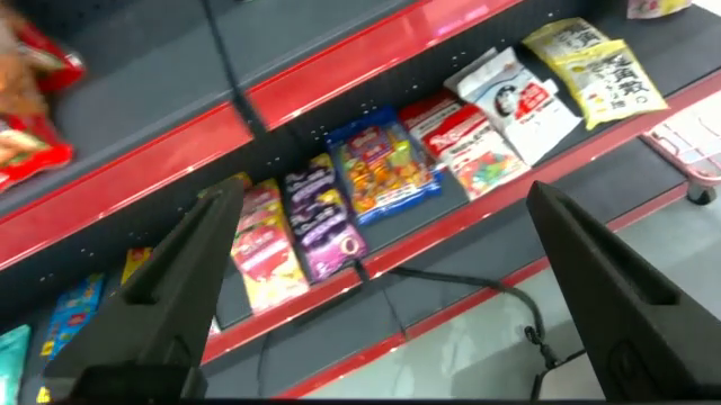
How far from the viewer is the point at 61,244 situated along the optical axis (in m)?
0.754

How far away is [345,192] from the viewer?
29.04 inches

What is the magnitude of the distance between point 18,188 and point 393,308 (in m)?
0.840

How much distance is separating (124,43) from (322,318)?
80.6 centimetres

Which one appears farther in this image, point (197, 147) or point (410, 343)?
point (410, 343)

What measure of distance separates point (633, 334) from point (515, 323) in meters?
1.040

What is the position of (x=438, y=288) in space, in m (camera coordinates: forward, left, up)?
(1.014, -0.218, -0.212)

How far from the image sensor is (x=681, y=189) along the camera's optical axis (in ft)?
3.328

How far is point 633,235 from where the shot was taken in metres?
1.043

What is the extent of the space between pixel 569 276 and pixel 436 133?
0.640 m

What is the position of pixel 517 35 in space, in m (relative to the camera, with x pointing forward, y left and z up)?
(0.811, -0.349, 0.387)

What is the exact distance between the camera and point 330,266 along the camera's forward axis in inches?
26.44

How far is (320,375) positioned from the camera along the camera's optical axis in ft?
3.248

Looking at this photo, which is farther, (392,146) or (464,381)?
(464,381)

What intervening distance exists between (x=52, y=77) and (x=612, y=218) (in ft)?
3.901

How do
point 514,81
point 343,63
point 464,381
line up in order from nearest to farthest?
point 343,63, point 514,81, point 464,381

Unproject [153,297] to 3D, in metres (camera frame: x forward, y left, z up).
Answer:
(0.081, 0.045, -0.019)

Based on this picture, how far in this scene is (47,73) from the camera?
16.49 inches

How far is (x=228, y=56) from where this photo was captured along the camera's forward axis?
35.8 cm

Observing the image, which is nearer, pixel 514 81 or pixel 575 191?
pixel 514 81

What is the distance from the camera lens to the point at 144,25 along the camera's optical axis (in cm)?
45.4

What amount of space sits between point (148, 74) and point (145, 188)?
0.432ft

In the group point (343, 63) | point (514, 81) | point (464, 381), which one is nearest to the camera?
point (343, 63)
